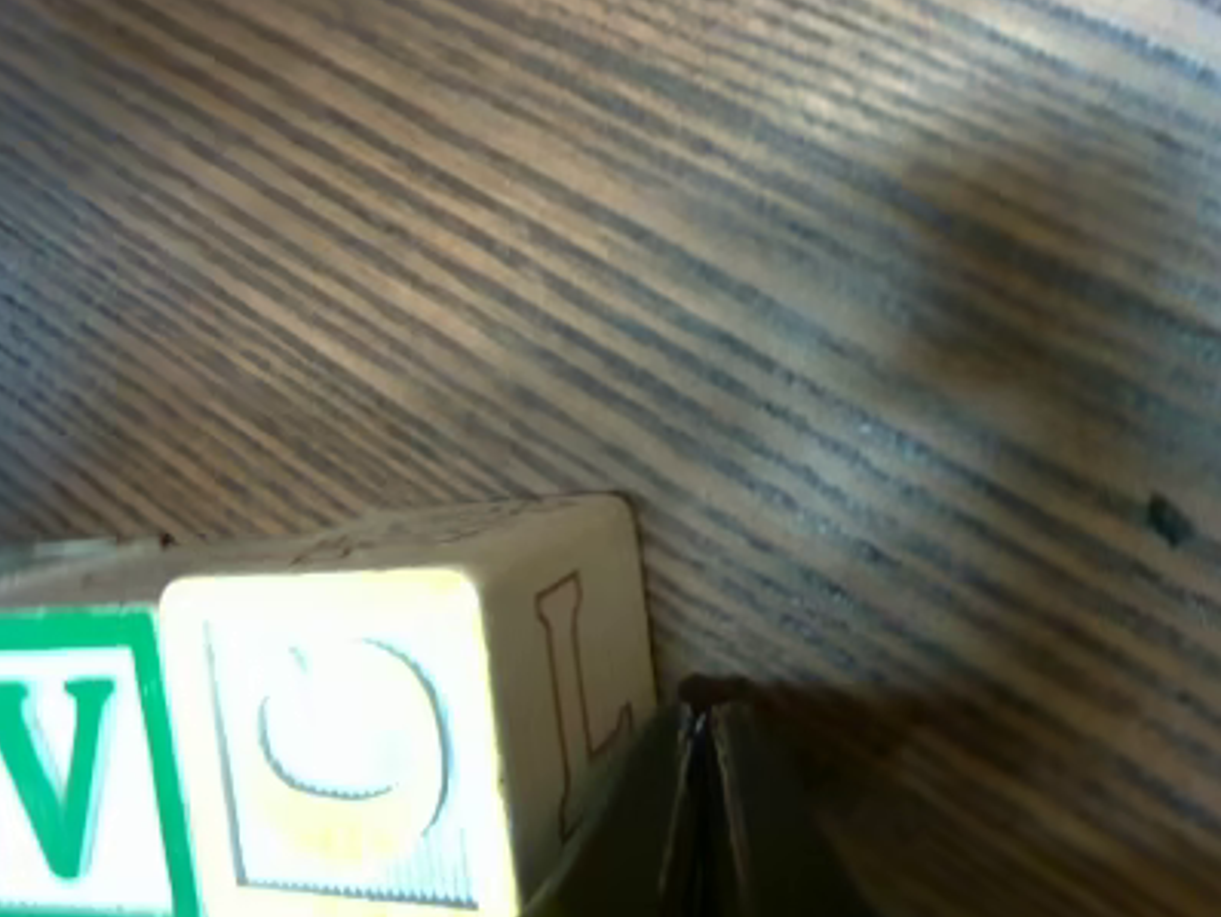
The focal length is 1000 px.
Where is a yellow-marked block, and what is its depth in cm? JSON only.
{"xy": [409, 676], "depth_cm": 7.4}
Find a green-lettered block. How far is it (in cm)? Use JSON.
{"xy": [62, 808], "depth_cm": 8.6}
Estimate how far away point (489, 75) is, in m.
0.101
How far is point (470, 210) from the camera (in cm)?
10.3
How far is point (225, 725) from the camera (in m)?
0.079
